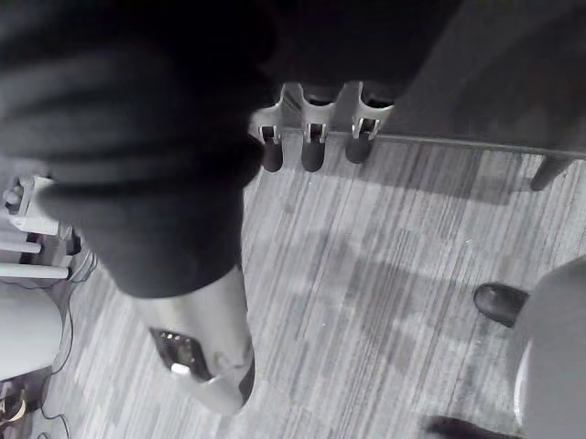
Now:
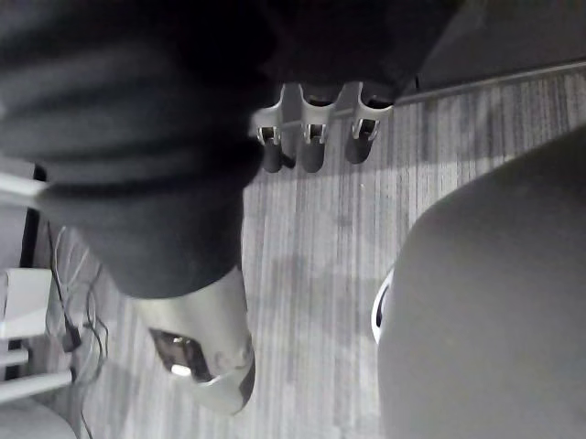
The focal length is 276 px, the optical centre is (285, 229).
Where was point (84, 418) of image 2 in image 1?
[70, 308]
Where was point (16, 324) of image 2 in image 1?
[35, 222]
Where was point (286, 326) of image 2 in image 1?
hidden
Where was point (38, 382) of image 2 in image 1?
[41, 271]
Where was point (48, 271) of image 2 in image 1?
hidden
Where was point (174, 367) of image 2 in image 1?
on the gripper
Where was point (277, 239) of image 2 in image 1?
hidden
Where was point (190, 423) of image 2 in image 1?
[141, 330]
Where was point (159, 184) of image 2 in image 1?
on the gripper
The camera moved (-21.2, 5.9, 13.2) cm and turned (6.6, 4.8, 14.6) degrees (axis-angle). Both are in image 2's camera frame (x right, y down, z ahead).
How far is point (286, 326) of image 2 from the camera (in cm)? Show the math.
In image 1: hidden, so can't triangulate
Depth: about 69.2 cm
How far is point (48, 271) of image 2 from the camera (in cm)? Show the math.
In image 1: hidden, so can't triangulate
Depth: about 118.1 cm
